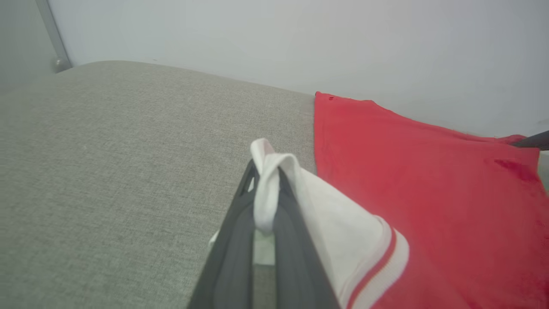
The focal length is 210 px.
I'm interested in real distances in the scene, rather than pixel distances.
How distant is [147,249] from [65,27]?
0.75 m

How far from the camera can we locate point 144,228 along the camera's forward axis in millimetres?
149

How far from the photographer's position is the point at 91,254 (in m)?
0.13

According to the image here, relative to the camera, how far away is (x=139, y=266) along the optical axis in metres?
0.13

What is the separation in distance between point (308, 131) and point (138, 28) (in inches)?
21.59

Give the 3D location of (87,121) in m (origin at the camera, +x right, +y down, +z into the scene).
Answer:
(-0.205, -0.029, 0.224)

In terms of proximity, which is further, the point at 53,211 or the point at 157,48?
the point at 157,48

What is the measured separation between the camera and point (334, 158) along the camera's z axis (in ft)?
0.78

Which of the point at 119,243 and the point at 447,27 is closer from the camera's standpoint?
the point at 119,243

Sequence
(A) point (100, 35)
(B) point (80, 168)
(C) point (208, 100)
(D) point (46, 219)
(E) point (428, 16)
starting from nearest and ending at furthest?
(D) point (46, 219)
(B) point (80, 168)
(C) point (208, 100)
(E) point (428, 16)
(A) point (100, 35)

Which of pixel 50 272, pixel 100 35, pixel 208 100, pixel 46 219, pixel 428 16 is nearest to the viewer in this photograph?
pixel 50 272

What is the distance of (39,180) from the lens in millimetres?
162

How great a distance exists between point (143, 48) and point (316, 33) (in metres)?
0.46

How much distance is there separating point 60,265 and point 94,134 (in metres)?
0.13

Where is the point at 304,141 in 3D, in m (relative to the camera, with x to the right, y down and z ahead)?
(0.038, -0.007, 0.255)

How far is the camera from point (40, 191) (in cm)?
15.5

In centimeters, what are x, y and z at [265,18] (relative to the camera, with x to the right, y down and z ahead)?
(-1.7, -30.3, 48.6)

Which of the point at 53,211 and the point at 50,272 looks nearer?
the point at 50,272

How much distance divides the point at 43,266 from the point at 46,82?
0.952ft

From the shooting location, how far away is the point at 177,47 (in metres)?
0.55

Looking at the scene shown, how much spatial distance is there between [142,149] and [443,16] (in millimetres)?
633

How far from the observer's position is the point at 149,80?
32.4 cm

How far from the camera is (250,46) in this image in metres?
0.53
